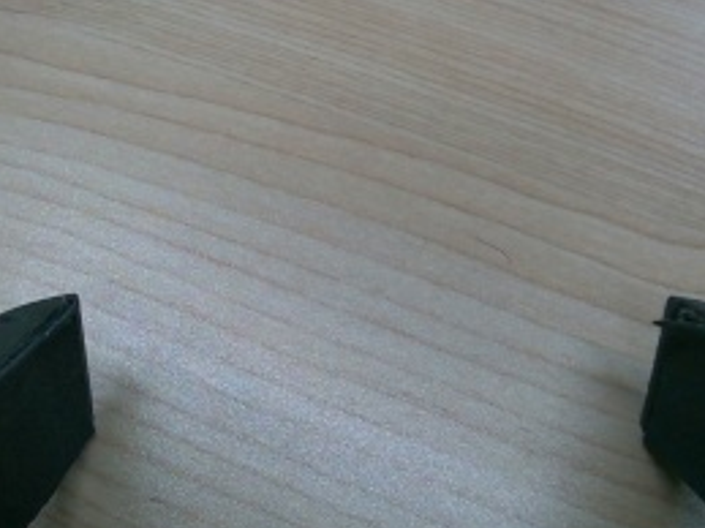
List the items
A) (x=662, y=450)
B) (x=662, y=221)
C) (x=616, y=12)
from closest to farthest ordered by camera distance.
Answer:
(x=662, y=450)
(x=662, y=221)
(x=616, y=12)

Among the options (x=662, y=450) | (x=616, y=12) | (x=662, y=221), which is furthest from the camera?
(x=616, y=12)

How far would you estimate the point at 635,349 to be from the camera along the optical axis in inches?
4.13

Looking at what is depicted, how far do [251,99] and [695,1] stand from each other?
11.0cm

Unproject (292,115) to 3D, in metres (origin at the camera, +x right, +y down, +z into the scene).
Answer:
(-0.013, -0.032, 0.126)

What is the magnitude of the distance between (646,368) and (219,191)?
0.084 metres

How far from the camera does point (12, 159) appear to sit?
4.62 inches

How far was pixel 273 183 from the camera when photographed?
4.63 inches

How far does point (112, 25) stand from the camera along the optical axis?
137 millimetres

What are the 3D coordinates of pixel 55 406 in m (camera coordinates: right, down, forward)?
(-0.037, 0.018, 0.071)

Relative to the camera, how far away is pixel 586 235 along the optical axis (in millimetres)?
116

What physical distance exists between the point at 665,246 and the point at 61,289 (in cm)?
11.3

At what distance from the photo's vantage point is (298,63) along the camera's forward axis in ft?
0.438

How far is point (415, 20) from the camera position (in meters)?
0.142

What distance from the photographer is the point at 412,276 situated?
10.9 centimetres

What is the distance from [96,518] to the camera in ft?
0.285

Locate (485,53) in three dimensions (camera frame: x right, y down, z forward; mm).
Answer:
(30, -48, 137)

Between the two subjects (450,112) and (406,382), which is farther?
(450,112)

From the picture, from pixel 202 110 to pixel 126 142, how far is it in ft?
0.057

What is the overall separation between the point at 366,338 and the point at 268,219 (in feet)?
0.100

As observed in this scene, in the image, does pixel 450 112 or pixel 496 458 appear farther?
pixel 450 112

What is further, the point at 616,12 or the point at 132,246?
the point at 616,12
